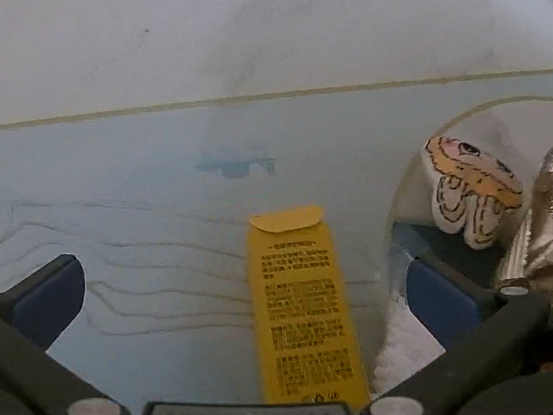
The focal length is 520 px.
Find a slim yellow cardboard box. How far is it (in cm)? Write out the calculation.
Pixel: (307, 310)
Endpoints: (254, 322), (348, 303)
Apparent size = √((348 - 254)² + (322 - 303)²) = 96 px
Real size ≈ 3.3 cm
Distance from the camera = focal length · real size / apparent size = 520 · 3.3 / 96 = 17.9 cm
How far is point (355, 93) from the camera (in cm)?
27.7
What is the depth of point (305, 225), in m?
0.188
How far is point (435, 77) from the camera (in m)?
0.288
